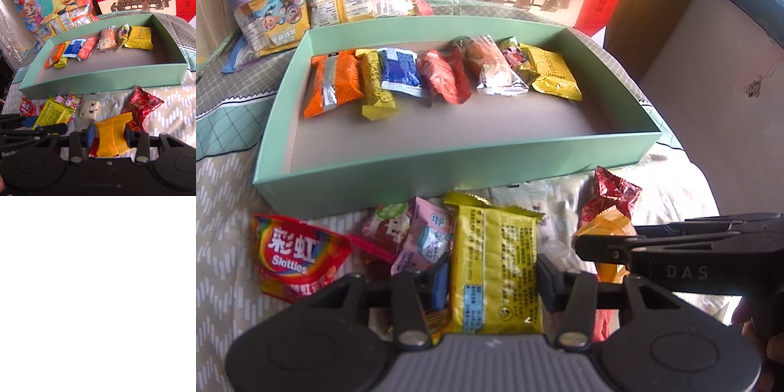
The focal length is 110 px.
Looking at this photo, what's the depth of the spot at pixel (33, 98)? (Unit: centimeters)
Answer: 28.4 cm
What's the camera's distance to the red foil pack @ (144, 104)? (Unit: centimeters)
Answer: 16.2 cm
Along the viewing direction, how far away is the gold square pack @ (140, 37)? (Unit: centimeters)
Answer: 23.9 cm
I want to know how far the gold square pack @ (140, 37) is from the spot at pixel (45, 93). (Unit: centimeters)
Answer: 27.3 cm
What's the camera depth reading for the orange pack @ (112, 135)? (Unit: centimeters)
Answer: 11.7 cm
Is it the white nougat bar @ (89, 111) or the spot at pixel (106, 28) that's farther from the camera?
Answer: the spot at pixel (106, 28)
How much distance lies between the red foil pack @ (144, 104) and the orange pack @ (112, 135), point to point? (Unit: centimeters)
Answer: 7.9 cm
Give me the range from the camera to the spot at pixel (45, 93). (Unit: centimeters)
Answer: 25.6 cm
